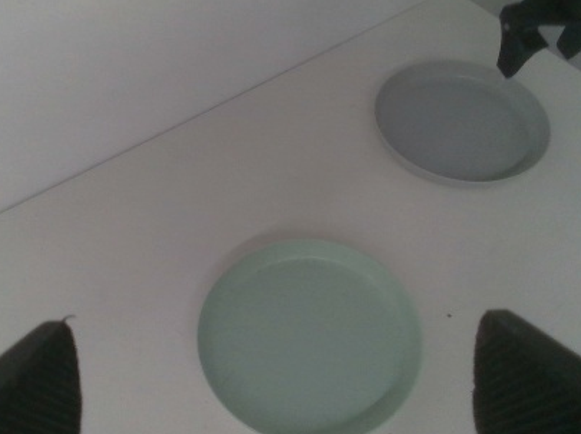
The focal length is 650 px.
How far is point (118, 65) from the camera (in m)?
0.64
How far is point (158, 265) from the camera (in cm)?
62.5
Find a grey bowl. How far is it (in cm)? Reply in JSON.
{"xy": [464, 122], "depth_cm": 73.2}
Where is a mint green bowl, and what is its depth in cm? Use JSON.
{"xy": [309, 337], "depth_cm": 56.6}
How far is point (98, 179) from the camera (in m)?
0.69
